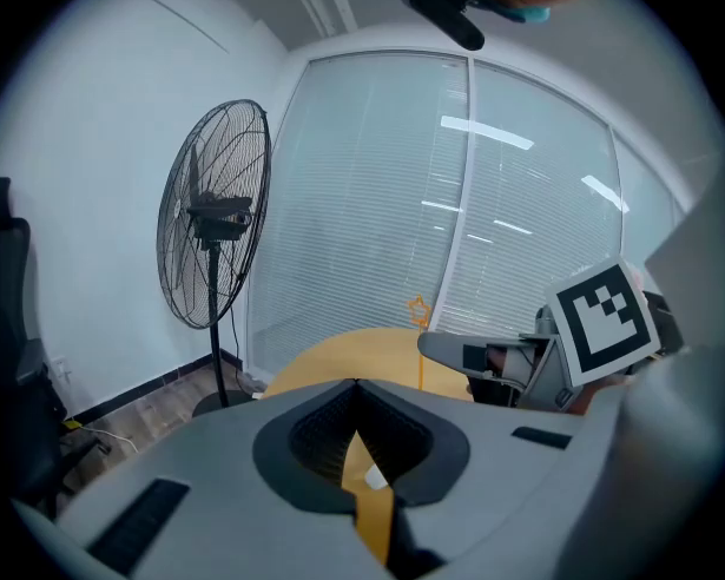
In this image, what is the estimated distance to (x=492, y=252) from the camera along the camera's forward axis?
0.723m

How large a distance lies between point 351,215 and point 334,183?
208 millimetres

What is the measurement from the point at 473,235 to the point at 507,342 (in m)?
0.792

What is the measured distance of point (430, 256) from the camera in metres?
0.788

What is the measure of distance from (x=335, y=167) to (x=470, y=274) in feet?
2.852

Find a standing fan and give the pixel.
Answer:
(215,213)

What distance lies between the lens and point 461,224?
73.4 cm

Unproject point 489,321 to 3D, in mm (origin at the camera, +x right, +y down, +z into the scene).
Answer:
(624, 152, 759)

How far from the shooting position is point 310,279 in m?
0.942

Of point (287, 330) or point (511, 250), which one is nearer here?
point (511, 250)

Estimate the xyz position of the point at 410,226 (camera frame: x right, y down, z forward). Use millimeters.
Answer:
(226, -295, 791)

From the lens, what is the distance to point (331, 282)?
91.3cm

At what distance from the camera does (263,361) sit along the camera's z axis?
111.6cm

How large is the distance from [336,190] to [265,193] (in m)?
0.609

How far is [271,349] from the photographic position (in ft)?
3.539

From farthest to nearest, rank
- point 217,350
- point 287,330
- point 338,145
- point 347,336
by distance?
1. point 287,330
2. point 338,145
3. point 217,350
4. point 347,336

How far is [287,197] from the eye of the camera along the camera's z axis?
3.004 feet

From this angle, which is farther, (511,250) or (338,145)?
(338,145)

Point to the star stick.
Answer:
[421, 373]
